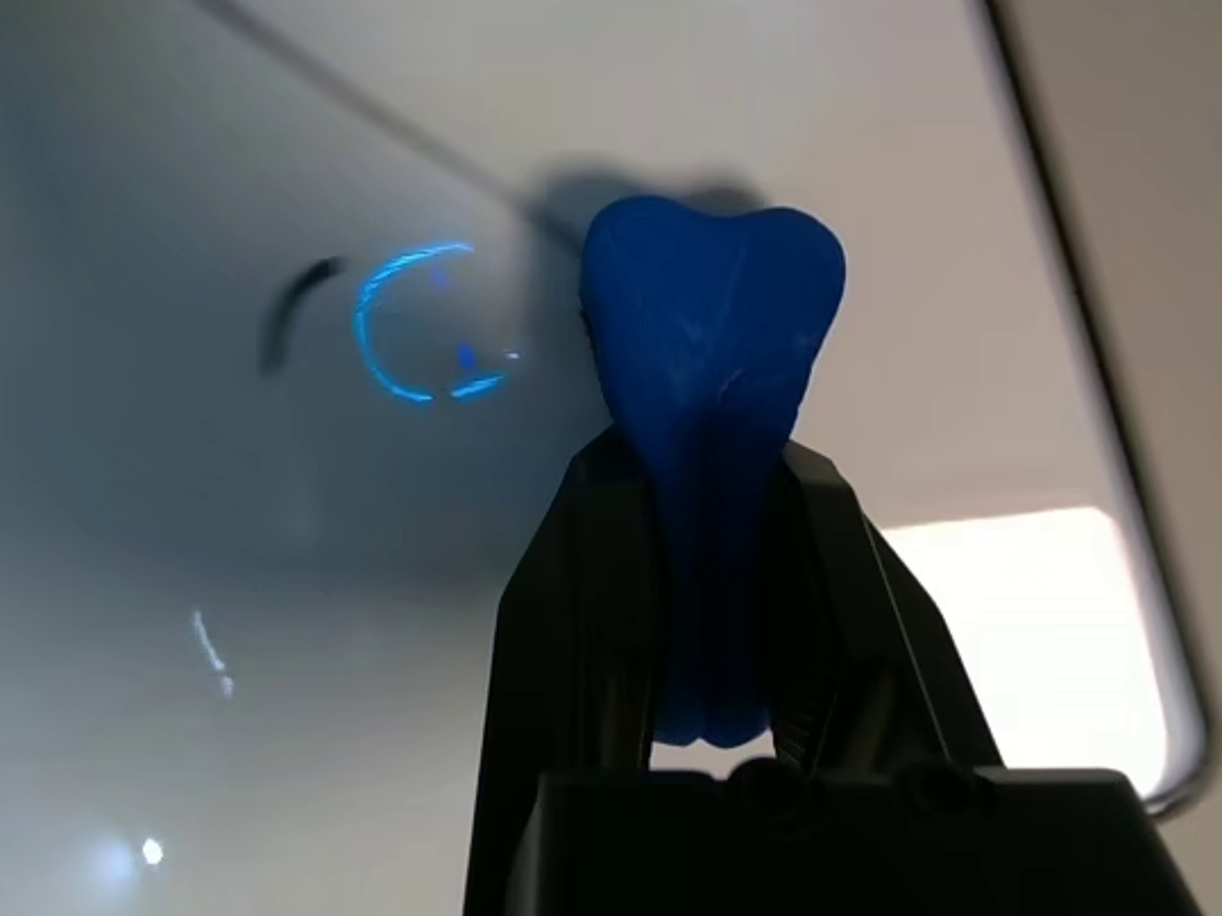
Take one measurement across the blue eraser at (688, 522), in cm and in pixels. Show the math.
Real span ≈ 7.3 cm
Endpoints: (666, 743), (719, 215)
Span in the image = √((719 - 666)² + (743 - 215)²) = 531 px
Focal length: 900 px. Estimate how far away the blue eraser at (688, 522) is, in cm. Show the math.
Distance = focal length · real span / span in the image = 900 · 7.3 / 531 = 12.4 cm
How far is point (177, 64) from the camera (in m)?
0.133
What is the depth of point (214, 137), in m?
0.135
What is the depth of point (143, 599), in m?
0.140
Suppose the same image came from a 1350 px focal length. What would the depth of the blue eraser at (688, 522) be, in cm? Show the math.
Distance = focal length · real span / span in the image = 1350 · 7.3 / 531 = 18.6 cm
